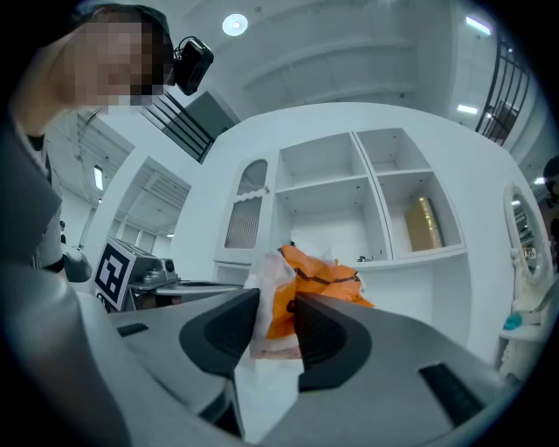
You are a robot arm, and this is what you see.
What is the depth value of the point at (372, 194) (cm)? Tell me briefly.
The point at (372, 194) sits 39.6 cm from the camera.
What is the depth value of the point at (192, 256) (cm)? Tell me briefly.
The point at (192, 256) sits 102.9 cm from the camera.
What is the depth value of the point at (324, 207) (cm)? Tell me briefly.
The point at (324, 207) sits 63.2 cm from the camera.
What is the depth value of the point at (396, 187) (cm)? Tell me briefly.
The point at (396, 187) sits 42.6 cm from the camera.
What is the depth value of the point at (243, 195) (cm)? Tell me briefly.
The point at (243, 195) sits 63.4 cm from the camera.
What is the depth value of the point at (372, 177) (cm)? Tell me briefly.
The point at (372, 177) sits 40.9 cm from the camera.
